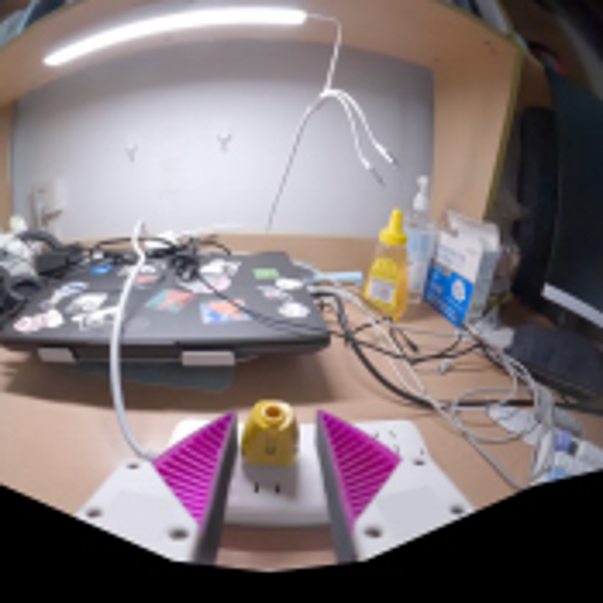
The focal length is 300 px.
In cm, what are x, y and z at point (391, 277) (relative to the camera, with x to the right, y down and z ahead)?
(12.1, -3.2, 39.4)

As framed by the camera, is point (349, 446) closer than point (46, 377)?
Yes

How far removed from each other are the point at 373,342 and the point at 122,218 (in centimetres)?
60.5

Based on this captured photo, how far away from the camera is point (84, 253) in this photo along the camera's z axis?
16.63 inches

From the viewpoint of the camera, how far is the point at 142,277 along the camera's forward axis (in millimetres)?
347

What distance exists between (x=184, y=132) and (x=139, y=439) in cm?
60.0

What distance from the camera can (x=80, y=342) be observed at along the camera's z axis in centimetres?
21.2

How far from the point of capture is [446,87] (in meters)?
0.40

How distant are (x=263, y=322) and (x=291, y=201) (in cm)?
45.0

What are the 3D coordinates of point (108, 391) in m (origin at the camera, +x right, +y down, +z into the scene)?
(-0.184, 0.089, 0.239)

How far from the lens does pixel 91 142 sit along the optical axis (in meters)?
0.50

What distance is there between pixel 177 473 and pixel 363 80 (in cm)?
75.6

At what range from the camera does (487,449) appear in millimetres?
207

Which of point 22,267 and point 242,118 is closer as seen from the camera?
point 22,267

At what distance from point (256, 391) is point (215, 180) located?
0.50 m

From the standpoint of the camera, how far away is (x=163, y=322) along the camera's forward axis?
257 millimetres

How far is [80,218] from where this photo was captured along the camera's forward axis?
0.57 metres

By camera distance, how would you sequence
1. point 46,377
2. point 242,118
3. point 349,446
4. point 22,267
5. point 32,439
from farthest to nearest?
1. point 242,118
2. point 22,267
3. point 46,377
4. point 32,439
5. point 349,446

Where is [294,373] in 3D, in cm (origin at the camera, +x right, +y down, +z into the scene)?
(-0.6, 7.3, 29.9)

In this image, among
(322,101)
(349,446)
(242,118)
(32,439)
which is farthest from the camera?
(242,118)

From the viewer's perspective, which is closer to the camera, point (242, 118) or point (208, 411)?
point (208, 411)

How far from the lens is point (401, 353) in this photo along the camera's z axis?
34.5 centimetres

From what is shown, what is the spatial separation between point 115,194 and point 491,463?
2.632ft
